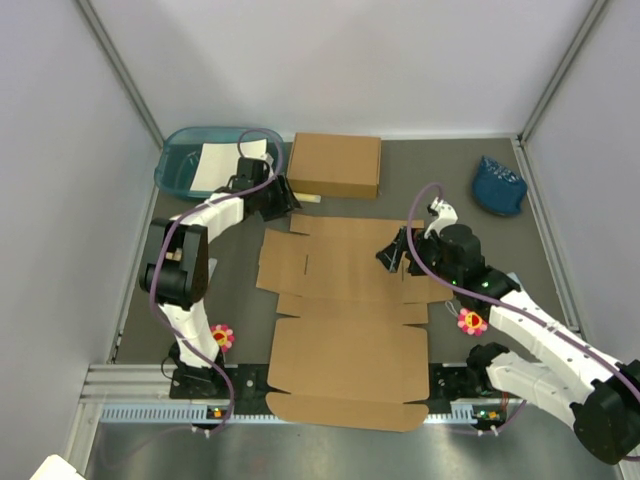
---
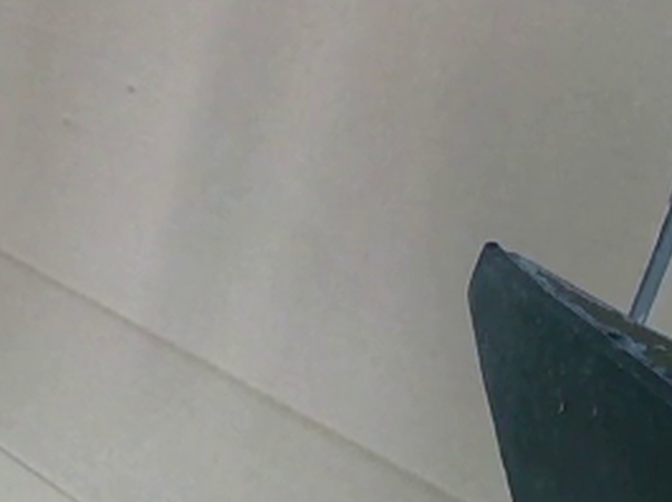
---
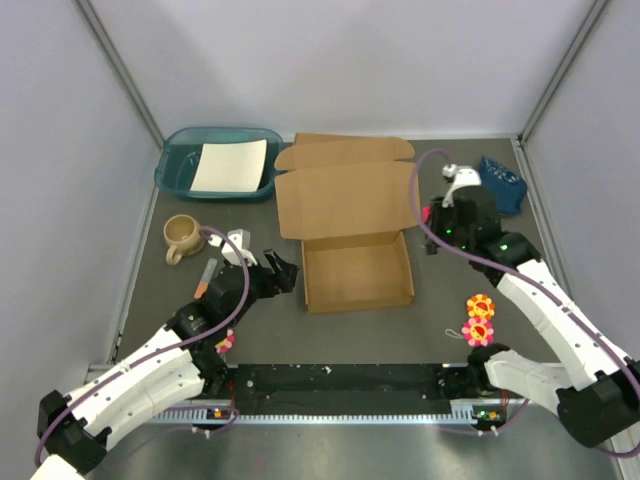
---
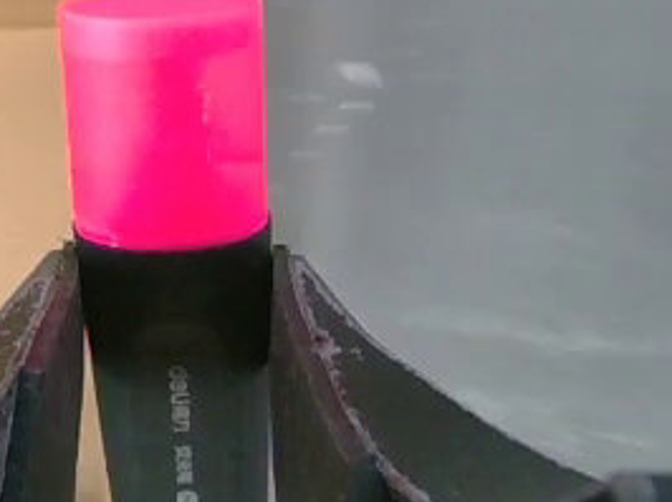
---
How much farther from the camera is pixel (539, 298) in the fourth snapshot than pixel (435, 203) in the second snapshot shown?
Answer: 57 millimeters
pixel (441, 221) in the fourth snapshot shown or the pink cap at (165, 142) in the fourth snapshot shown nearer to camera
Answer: The pink cap at (165, 142) in the fourth snapshot shown
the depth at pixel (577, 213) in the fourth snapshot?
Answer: 337 millimeters
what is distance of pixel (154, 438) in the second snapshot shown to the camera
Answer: 317 millimeters
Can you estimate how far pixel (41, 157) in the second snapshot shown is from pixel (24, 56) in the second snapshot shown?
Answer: 39 millimeters
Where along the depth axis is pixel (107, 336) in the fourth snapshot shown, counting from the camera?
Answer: 107 millimeters
